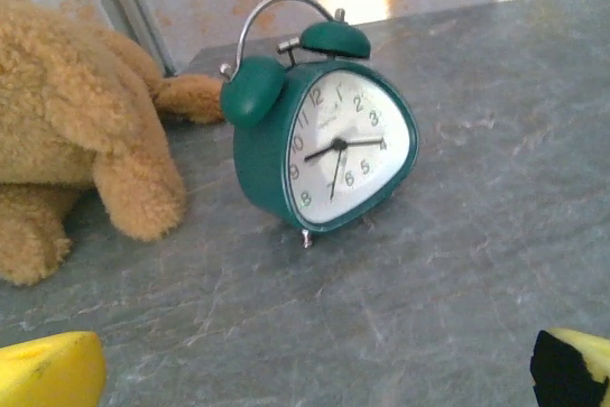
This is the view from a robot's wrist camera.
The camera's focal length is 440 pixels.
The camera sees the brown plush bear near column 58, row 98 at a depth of 21.8 cm.
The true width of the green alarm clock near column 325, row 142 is 8.0 cm.
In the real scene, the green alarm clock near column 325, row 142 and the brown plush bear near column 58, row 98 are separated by 13.5 cm, point to point.
